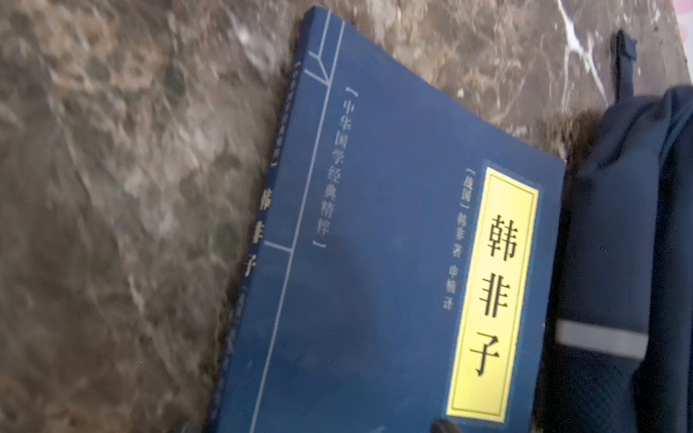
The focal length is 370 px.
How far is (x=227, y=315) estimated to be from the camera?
10.1 cm

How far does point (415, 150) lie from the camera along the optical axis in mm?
133

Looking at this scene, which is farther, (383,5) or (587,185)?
(587,185)

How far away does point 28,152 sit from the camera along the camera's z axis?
0.07 m

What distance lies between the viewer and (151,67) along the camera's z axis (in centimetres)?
9.1

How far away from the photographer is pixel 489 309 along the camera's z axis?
15.2 centimetres

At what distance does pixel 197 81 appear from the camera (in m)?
0.10

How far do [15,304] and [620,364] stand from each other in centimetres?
23.4

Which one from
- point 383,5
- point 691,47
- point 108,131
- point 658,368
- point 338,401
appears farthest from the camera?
point 691,47

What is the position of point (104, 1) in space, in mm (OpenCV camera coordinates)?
(-58, -48, 85)

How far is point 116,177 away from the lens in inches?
3.34

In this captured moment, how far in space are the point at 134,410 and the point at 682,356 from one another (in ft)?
0.82

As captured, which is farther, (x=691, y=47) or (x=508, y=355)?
(x=691, y=47)

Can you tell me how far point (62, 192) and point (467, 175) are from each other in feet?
0.43

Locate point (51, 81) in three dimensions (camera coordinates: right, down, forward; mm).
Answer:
(-66, -28, 78)

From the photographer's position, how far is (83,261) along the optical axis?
3.15 inches

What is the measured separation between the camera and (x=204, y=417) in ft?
0.32

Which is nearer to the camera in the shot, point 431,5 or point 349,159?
point 349,159

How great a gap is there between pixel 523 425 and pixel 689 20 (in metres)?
0.45

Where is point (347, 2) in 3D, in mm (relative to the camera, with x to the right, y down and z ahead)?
(-1, -69, 130)

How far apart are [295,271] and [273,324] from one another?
0.01 meters

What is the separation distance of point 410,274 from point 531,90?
0.14m

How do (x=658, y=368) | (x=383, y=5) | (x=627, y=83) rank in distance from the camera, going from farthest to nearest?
(x=627, y=83), (x=658, y=368), (x=383, y=5)
